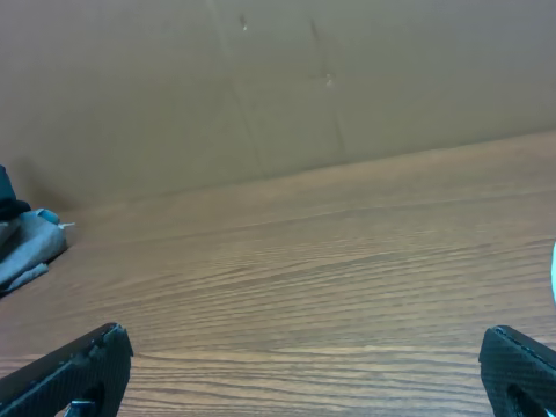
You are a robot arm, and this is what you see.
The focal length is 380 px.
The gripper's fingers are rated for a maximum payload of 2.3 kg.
> I want the one farther from the camera, the point located at (284, 80) or the point at (82, 383).
The point located at (284, 80).
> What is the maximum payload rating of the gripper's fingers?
2.3 kg
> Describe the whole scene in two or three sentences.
A brown wood-grain surface stretches across the view and meets a plain, scuffed grey-beige wall behind it. A crumpled blue-grey cloth-like item sits at the left edge, and a sliver of something pale shows at the right edge. Two dark gripper fingers reach in from the lower corners.
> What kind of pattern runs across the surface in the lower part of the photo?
Wood grain
> What distance separates the point at (103, 243) from the camera? Roughly is fine.
25 in.
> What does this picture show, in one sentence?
It shows a gripper's view of a mostly empty wood-grain surface against a plain wall, with a crumpled blue-grey cloth-like item at the left edge.
> How much distance separates the camera from the point at (6, 115)? Roughly is fine.
29 in.
